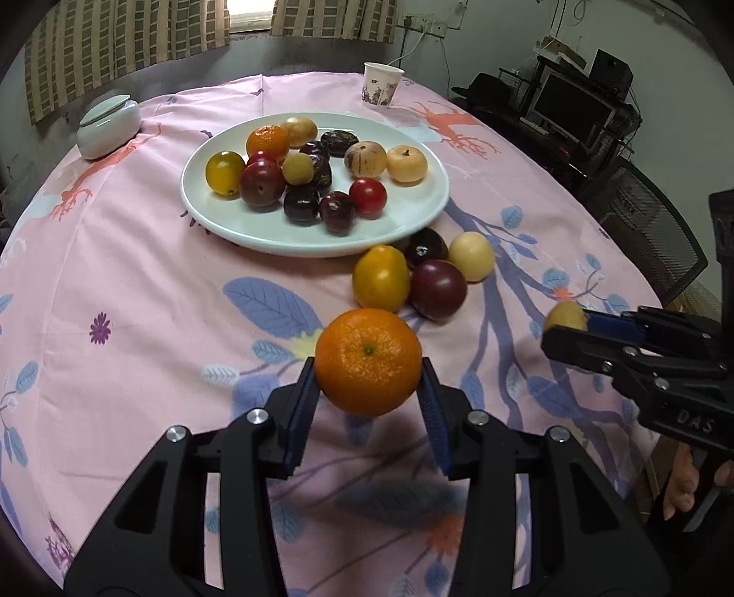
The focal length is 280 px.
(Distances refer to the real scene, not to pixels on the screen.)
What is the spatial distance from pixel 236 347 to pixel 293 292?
0.054m

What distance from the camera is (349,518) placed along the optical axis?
0.108 meters

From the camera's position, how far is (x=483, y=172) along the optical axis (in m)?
0.330

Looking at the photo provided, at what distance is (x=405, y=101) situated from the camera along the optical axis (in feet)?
1.560

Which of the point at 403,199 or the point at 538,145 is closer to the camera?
the point at 403,199

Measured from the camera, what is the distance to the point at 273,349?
0.522 feet

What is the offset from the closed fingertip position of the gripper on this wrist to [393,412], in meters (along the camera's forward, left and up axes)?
(0.015, -0.015, -0.032)

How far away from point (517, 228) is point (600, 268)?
132mm

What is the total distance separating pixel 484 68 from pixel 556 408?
1.594 metres

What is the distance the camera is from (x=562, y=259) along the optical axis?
0.841 feet

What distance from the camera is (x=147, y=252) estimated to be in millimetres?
184

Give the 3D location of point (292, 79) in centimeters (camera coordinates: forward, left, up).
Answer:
(49.8, 17.1, 48.6)

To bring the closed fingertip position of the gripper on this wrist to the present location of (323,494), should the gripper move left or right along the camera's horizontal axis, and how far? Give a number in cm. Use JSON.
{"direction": "left", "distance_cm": 2.1}

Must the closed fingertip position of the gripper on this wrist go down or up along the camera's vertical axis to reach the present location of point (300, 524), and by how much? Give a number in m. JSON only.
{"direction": "down", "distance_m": 0.082}

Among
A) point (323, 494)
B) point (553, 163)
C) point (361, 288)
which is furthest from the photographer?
point (553, 163)

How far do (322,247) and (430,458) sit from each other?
0.138 m

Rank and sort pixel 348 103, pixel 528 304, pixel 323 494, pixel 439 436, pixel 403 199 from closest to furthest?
pixel 439 436, pixel 323 494, pixel 528 304, pixel 403 199, pixel 348 103

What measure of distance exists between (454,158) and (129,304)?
39.7 centimetres

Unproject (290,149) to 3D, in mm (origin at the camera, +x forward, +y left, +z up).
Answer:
(289, 88, 164)

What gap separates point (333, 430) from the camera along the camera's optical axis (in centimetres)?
13.5

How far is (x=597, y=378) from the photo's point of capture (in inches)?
6.82

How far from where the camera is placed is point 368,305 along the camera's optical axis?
0.171 meters

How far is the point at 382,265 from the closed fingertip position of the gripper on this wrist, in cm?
6.3

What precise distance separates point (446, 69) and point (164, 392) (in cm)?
152.5

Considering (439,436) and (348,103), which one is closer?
(439,436)

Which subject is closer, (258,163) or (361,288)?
(361,288)

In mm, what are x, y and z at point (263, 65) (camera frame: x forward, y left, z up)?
(779, 403, 876)
